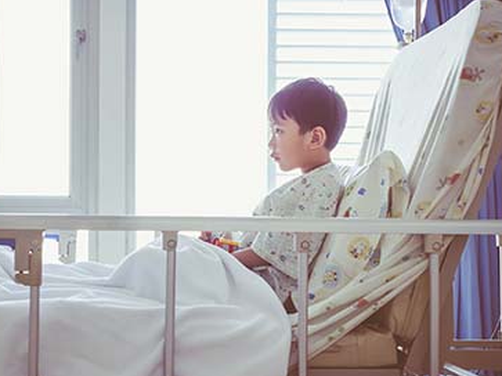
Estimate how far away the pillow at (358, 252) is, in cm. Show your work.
Edge pixels: (387, 150), (324, 299)
Real size ≈ 32.1 cm
Size in the image = √((387 − 324)² + (299 − 150)²) = 162 px
Focal length ≈ 690 px
Depth = focal length × real size ÷ size in the image = 690 × 32.1 ÷ 162 = 136.7 cm
